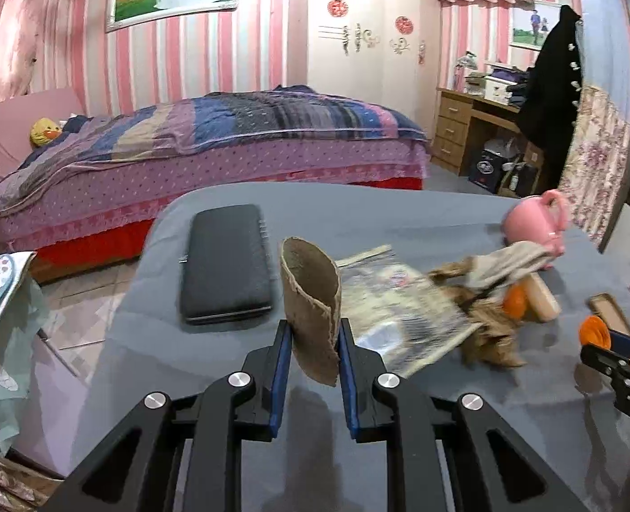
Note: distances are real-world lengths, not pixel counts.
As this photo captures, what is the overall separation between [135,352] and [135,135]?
3.270 feet

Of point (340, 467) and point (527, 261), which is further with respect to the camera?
point (527, 261)

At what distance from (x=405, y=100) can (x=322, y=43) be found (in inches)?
42.62

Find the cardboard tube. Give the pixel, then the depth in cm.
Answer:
[310, 307], 9.9 cm

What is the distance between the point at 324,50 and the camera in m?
1.939

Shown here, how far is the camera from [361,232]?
0.300 m

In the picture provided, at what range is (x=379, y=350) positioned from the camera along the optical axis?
6.40 inches

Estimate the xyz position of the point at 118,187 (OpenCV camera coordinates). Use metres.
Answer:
(-0.694, -0.248, 0.781)

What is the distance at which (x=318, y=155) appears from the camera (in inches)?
40.53

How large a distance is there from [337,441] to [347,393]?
0.086 metres

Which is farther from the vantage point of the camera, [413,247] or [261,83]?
[261,83]

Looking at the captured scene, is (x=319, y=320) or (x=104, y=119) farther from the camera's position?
(x=104, y=119)

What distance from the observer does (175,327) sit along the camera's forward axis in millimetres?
193

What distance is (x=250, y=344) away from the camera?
18.7cm

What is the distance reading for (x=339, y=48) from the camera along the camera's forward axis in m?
1.963

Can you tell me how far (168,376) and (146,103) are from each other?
2.922 meters

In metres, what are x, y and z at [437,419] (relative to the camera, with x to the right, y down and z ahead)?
(0.034, 0.045, 0.062)

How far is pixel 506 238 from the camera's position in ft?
0.986
